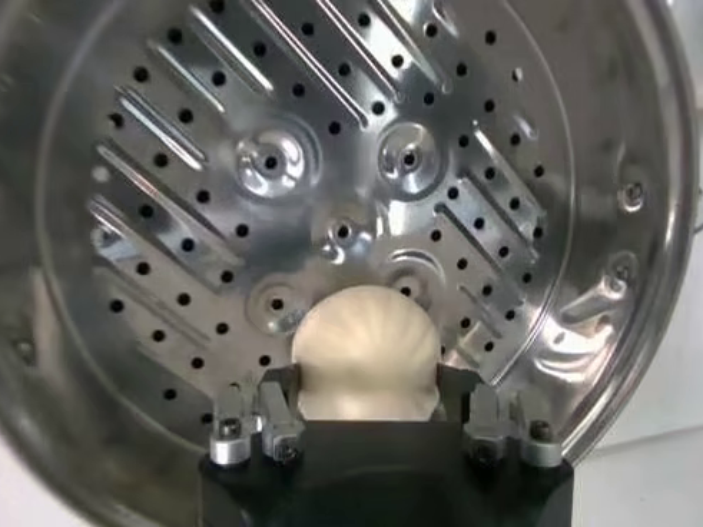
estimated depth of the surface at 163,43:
20.2 centimetres
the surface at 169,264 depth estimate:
22.8 centimetres
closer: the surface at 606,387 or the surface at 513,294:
the surface at 606,387
